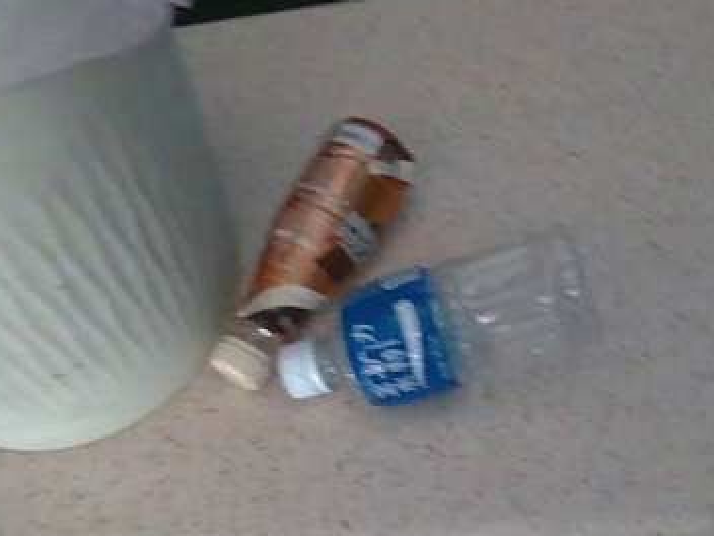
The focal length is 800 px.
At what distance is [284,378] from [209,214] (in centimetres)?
9.6

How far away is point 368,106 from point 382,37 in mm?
71

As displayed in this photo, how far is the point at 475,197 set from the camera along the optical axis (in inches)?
19.78

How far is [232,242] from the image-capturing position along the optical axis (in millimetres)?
466

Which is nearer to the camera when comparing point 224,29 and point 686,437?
point 686,437

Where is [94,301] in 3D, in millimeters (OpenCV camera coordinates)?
(-119, 15, 351)

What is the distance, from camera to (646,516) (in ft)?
1.240

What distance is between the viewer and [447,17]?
604 millimetres

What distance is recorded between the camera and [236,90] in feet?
1.941

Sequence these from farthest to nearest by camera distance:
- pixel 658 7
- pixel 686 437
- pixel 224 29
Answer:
pixel 224 29, pixel 658 7, pixel 686 437

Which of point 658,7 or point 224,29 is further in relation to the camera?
point 224,29

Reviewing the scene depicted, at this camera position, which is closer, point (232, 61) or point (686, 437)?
point (686, 437)

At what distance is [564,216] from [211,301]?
0.705 ft

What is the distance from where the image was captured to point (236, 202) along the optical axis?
0.528 meters

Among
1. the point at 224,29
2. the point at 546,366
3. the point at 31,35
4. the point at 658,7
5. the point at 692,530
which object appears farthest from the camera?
the point at 224,29

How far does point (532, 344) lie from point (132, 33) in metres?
0.229

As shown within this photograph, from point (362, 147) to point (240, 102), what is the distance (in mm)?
165

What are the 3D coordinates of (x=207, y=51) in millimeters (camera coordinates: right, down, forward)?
(-117, -167, 621)

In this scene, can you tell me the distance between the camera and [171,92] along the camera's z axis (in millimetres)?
350

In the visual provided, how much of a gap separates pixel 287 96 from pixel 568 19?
0.208 m

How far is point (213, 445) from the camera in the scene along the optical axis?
0.428m

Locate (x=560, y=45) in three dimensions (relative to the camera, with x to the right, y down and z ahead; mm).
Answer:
(140, -153, 570)

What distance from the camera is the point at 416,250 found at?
48.5 cm
